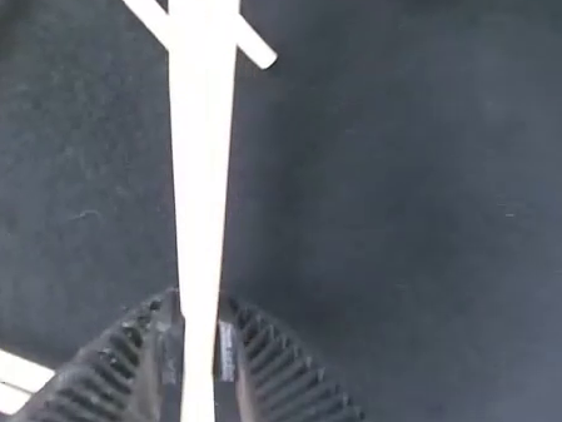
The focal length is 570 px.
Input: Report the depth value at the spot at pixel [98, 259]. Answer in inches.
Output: 6.0 inches.
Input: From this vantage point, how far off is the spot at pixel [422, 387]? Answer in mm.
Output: 197 millimetres.
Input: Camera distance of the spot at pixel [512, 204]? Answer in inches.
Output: 7.5 inches.
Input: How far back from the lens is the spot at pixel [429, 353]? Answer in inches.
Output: 7.7 inches.
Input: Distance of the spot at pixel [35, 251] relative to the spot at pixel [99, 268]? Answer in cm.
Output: 1.7 centimetres.
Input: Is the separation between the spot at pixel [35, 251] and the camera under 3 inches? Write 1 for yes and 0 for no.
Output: 0
